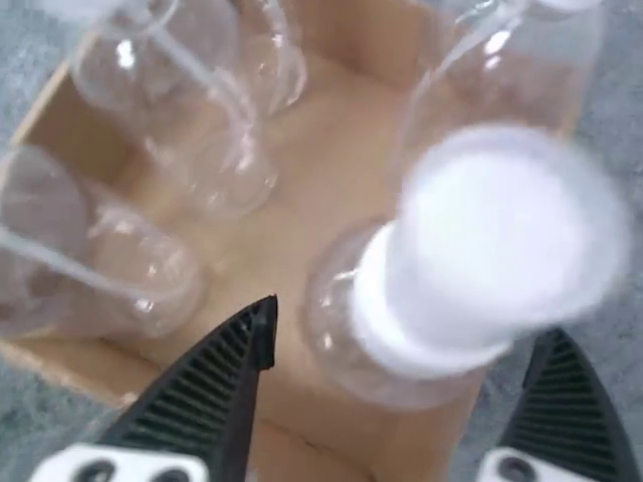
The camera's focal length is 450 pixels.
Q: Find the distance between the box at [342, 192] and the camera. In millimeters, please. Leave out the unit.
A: 196
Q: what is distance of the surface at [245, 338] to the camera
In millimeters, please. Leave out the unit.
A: 111
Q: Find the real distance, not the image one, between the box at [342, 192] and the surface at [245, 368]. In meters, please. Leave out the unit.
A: 0.109
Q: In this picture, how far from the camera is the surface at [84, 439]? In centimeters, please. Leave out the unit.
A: 16.6
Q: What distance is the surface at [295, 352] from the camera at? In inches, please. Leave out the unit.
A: 7.0
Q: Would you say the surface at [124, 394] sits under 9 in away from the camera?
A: Yes.
